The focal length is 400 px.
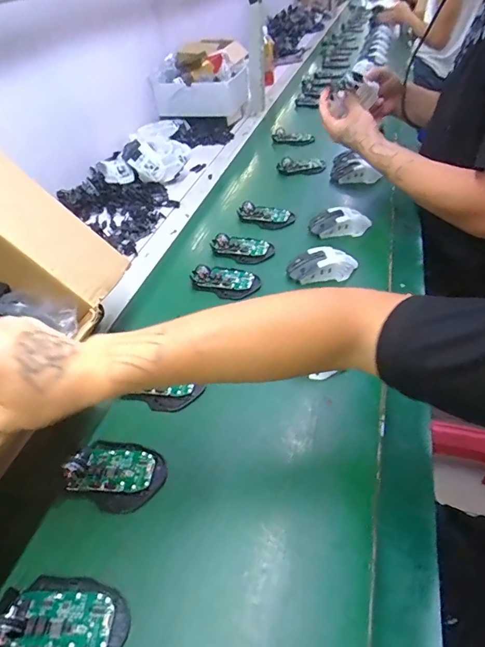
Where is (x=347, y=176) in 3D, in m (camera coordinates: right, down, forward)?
(0.232, -0.325, 0.884)

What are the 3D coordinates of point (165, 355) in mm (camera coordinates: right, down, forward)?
(-60, 25, 310)

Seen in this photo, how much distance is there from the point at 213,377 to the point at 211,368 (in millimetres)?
11

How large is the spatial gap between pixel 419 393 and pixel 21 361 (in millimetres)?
286

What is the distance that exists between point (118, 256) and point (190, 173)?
53.5cm

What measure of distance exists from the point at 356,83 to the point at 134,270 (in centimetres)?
51.3

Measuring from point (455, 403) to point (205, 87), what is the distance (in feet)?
3.669

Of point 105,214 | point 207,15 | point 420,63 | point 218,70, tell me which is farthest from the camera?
point 420,63

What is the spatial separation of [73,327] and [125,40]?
3.238 feet

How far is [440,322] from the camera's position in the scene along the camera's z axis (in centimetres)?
28.1

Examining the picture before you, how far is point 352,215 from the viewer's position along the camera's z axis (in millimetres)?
734

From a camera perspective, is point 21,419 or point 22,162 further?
point 22,162

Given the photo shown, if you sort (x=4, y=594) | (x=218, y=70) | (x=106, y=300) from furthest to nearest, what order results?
(x=218, y=70) → (x=106, y=300) → (x=4, y=594)

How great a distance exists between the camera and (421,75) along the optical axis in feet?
6.203

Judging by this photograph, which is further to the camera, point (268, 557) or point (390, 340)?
point (268, 557)

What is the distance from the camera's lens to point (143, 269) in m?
0.718

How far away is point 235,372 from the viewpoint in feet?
1.077

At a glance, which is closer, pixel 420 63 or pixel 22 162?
pixel 22 162

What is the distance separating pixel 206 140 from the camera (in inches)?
45.51

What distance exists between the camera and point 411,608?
333 mm

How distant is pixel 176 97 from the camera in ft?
3.841

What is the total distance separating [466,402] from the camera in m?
0.274

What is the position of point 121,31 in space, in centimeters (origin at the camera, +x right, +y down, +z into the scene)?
(-31.0, -74.9, 102.6)
